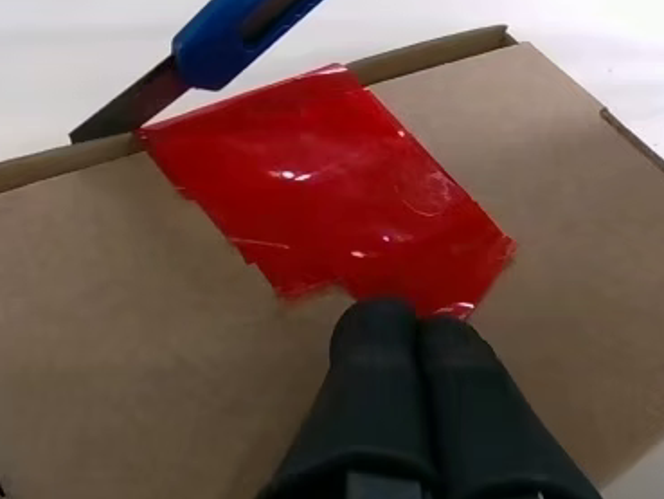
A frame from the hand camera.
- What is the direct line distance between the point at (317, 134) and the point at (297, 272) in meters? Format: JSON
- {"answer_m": 0.038}
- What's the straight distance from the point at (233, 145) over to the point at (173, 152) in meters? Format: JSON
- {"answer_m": 0.012}
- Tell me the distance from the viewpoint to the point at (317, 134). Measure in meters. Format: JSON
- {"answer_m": 0.149}
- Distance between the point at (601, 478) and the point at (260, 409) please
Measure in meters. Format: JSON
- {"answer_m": 0.052}
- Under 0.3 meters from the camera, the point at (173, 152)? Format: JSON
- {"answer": true}
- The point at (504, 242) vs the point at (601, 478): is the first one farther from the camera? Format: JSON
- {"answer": true}
